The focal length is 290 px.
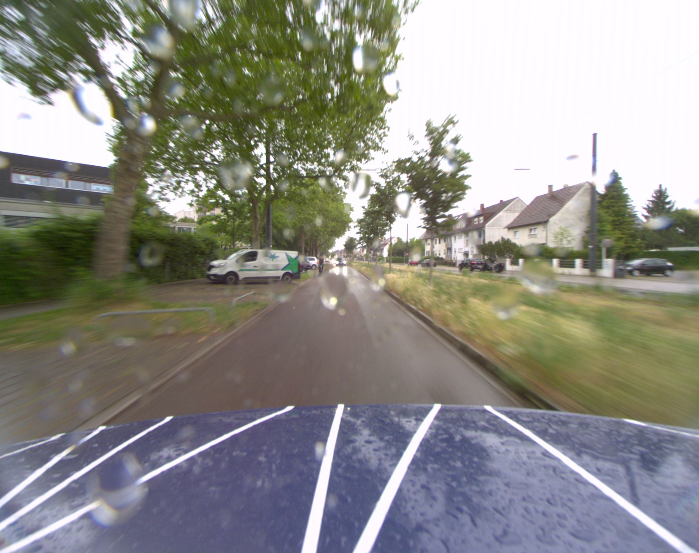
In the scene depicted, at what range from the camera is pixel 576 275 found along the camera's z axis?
82.6 feet

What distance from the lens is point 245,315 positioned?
318 inches

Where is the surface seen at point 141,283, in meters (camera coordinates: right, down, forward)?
(-9.31, 0.29, 12.52)

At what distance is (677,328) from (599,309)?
3.47 meters

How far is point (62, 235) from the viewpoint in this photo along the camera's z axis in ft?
29.2

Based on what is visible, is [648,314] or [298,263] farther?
[298,263]

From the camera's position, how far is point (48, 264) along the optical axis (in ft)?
28.2

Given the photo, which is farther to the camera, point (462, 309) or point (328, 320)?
point (328, 320)

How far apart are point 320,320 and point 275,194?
10.8 metres

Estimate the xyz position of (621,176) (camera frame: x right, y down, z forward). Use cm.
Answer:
(3058, -1126, 3267)

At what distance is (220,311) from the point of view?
8.41 meters

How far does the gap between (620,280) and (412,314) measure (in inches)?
889

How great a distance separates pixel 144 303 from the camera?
7.06 m

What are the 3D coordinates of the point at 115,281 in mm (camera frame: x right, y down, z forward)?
(-5357, 119, 6391)

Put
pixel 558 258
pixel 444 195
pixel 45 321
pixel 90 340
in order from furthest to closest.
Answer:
pixel 558 258, pixel 444 195, pixel 45 321, pixel 90 340

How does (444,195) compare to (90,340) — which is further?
(444,195)

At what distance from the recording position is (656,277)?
79.3 ft

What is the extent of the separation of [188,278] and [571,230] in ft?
134

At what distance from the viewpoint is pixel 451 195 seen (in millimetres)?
8249

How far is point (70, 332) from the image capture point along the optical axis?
537 centimetres

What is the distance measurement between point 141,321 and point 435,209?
8.06 metres

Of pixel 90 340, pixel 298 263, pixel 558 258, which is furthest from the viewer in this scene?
pixel 558 258

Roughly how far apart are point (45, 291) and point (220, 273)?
247 inches
